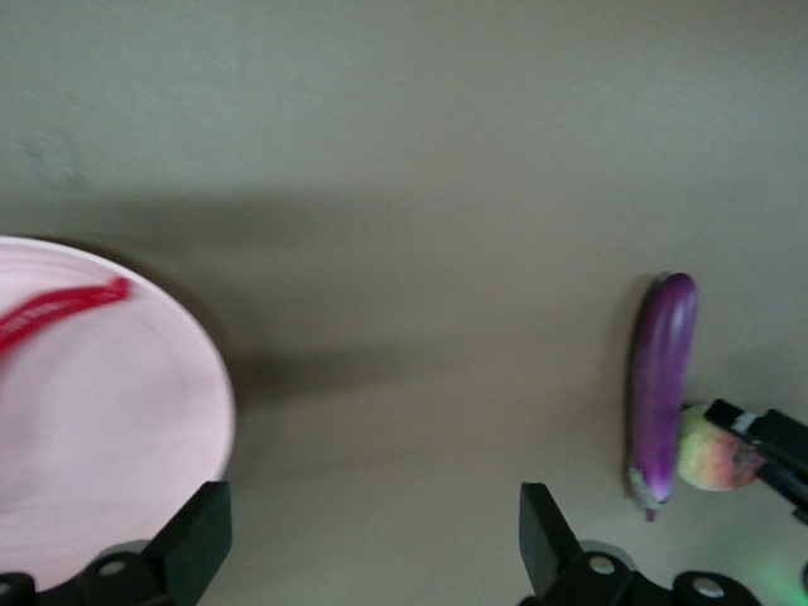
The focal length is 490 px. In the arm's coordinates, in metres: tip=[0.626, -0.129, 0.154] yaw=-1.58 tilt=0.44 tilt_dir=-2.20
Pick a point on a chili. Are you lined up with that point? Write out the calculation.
Chili: at (63, 313)
Spot straight below the gripper: (299, 328)
Error right in the image: about -0.121 m
Error up in the image: about 0.030 m
Image right, in the arm's axes = (cos(yaw), sin(yaw)) = (cos(-1.58), sin(-1.58)) = (-0.009, -1.000)
Image up, in the arm's axes = (-sin(yaw), cos(yaw)) = (1.000, -0.009)
Move = error right * image right + error up * image up = -0.121 * (-0.009, -1.000) + 0.030 * (1.000, -0.009) = (0.031, 0.121) m
Target = tip + move = (0.626, -0.129) + (0.031, 0.121) = (0.657, -0.008) m
Length of the move = sqrt(0.031^2 + 0.121^2) = 0.125 m
Lined up (within 0.02 m)? 0.125 >= 0.02, so no
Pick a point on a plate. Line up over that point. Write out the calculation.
Plate: at (139, 429)
Spot straight below the gripper: (299, 328)
Error right in the image: about -0.099 m
Error up in the image: about -0.045 m
Image right, in the arm's axes = (cos(yaw), sin(yaw)) = (cos(-1.58), sin(-1.58)) = (-0.009, -1.000)
Image up, in the arm's axes = (-sin(yaw), cos(yaw)) = (1.000, -0.009)
Move = error right * image right + error up * image up = -0.099 * (-0.009, -1.000) + (-0.045) * (1.000, -0.009) = (-0.044, 0.099) m
Target = tip + move = (0.626, -0.129) + (-0.044, 0.099) = (0.582, -0.030) m
Length of the move = sqrt((-0.044)^2 + 0.099^2) = 0.108 m
Lined up before the move (within 0.02 m)? 0.108 >= 0.02, so no
